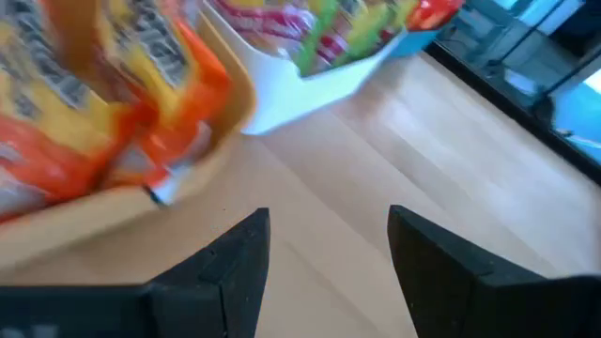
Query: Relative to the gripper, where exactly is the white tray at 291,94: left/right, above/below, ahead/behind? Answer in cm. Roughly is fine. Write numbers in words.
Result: two centimetres to the left, three centimetres up and thirteen centimetres forward
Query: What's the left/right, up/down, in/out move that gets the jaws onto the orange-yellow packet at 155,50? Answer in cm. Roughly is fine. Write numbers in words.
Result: eight centimetres to the left, six centimetres up and six centimetres forward
